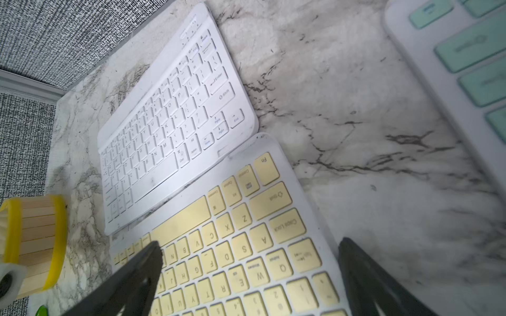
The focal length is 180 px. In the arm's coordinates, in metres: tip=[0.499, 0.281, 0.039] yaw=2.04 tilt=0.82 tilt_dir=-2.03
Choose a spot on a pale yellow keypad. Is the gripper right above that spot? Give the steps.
Pale yellow keypad: pixel (266, 169)
Spot straight below the gripper: (270, 242)
Gap right in the picture ~ -0.003 m
Gap up in the picture ~ 0.045 m
Picture right, in the arm's axes = (cos(yaw), sin(yaw)) = (cos(2.04), sin(2.04)) = (-0.452, 0.892)
Picture up, in the arm's axes = (-sin(yaw), cos(yaw)) = (-0.892, -0.452)
Move = gap right * picture right + gap up * picture up = -0.003 * (-0.452, 0.892) + 0.045 * (-0.892, -0.452) = (-0.039, -0.023) m
Target = tip + move = (0.499, 0.281) + (-0.039, -0.023) = (0.460, 0.258) m
Length of the move = sqrt((-0.039)**2 + (-0.023)**2) = 0.045 m
Lined up (within 0.02 m)? 0.045 >= 0.02, so no
